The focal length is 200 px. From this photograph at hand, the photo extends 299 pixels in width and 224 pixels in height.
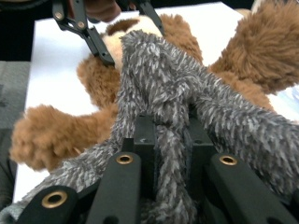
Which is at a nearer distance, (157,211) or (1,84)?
(157,211)

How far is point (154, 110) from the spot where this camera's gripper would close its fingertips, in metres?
0.023

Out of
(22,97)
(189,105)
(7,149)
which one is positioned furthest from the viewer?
(22,97)

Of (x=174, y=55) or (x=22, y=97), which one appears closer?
(x=174, y=55)

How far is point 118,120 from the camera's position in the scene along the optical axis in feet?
0.342

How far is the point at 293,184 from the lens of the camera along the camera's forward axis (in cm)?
7.0

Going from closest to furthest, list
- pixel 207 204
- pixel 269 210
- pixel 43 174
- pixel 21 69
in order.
1. pixel 269 210
2. pixel 207 204
3. pixel 43 174
4. pixel 21 69

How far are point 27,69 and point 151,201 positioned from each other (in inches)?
66.36

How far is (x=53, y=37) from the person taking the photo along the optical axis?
408mm

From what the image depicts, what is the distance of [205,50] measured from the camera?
0.393m

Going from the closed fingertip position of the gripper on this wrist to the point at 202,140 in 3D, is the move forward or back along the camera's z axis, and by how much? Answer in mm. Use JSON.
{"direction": "back", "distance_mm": 36}

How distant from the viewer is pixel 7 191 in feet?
0.943

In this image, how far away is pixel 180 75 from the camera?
0.320 feet

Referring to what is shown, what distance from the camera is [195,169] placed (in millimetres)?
76

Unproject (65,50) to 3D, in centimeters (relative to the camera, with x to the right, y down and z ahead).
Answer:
(-15.5, -11.4, 37.1)

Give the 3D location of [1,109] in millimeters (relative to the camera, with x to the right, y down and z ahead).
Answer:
(-880, -14, 1173)

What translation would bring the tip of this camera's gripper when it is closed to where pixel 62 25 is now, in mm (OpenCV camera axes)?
(-92, -92, 85)

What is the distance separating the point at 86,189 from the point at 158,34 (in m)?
0.173

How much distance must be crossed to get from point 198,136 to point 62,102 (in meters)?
0.241

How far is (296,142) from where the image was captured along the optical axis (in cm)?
7.3

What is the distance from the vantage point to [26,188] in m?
0.188

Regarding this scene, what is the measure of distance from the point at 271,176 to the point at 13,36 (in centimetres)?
133.2

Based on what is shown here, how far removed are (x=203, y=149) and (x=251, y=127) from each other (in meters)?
0.024

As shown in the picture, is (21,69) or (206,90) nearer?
(206,90)

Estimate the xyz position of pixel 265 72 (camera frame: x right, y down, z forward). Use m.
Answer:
(0.090, -0.031, 0.159)

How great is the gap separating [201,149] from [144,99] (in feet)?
0.121

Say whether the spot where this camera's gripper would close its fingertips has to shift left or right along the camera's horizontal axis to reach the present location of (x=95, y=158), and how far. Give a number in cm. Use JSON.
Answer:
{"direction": "left", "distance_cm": 2.9}
